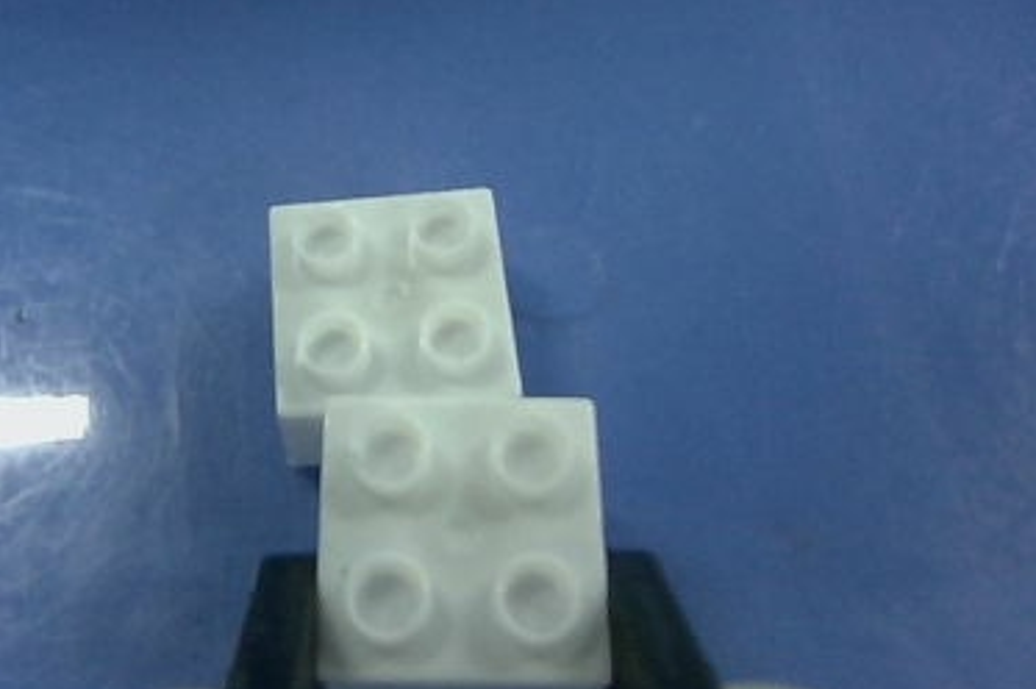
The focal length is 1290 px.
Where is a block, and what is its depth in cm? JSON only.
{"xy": [459, 565], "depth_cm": 14.3}
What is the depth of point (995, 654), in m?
0.166
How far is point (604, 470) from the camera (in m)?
0.182
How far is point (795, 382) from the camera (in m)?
0.187
